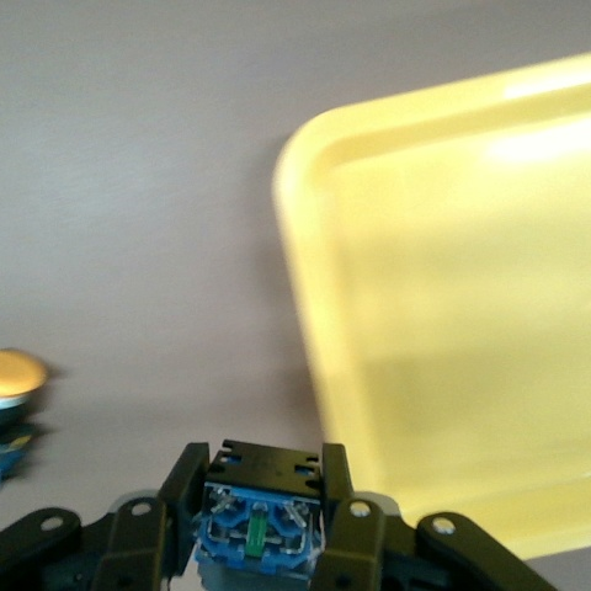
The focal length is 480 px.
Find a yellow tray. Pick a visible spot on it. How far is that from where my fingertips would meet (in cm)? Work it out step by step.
Where the fingertips would meet: at (267, 470), depth ~ 16.4 cm
Yellow tray: at (485, 230), depth ~ 26.9 cm
Ahead = object depth - fingertip depth = 26.9 - 16.4 = 10.5 cm
Right of the fingertips ~ 11.7 cm
Down from the fingertips ~ -9.7 cm
Straight-line distance = sqrt(ahead**2 + right**2 + down**2) = sqrt(10.5**2 + 11.7**2 + (-9.7)**2) = 18.5 cm
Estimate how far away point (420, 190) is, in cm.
26.4
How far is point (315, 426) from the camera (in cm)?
28.8
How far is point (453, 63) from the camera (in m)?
0.252
